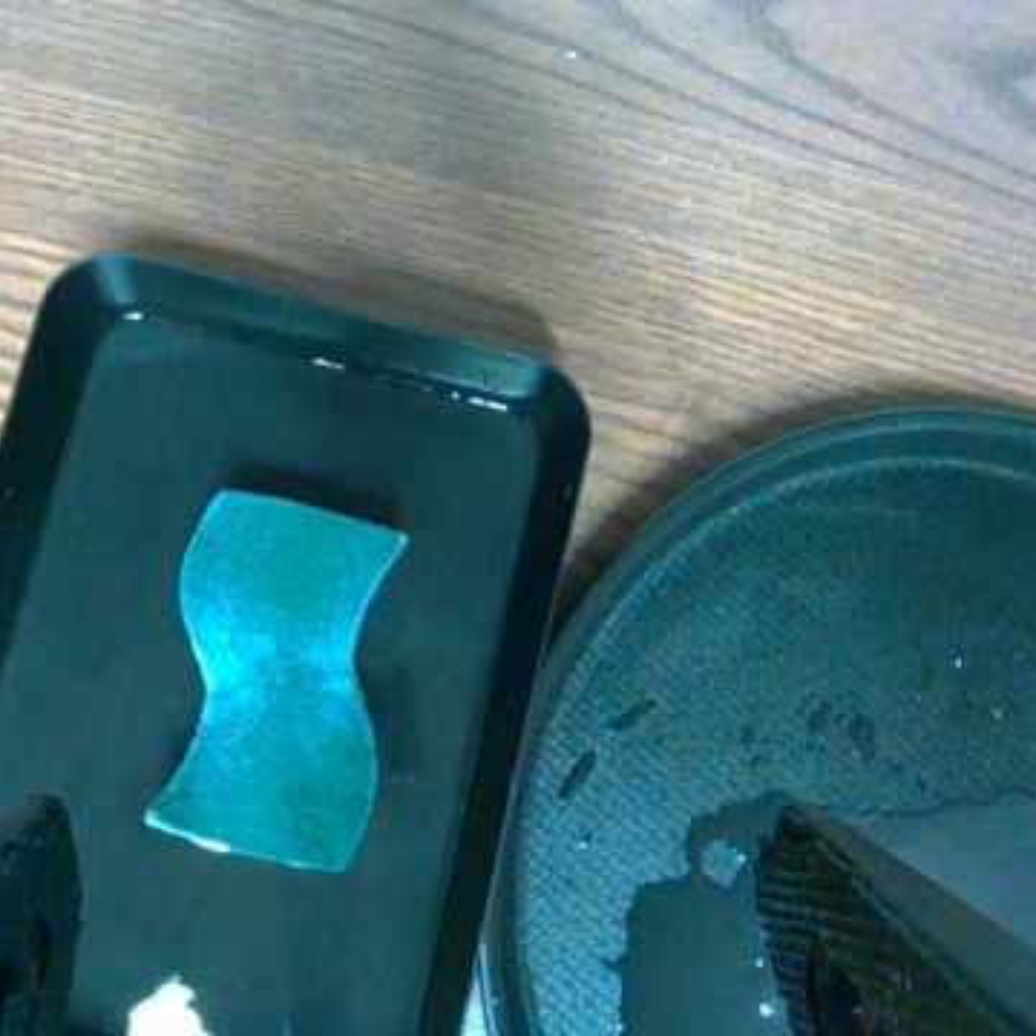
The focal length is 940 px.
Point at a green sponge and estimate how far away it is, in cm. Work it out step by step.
Location: (271, 792)
Endpoints: (253, 856), (304, 506)
Size in pixels = √((304 - 253)² + (856 - 506)²) = 354 px
Physical size ≈ 11.4 cm
Depth = focal length × physical size / size in pixels = 940 × 11.4 / 354 = 30.3 cm
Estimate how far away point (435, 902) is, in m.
0.331
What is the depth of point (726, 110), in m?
0.384
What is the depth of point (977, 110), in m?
0.395
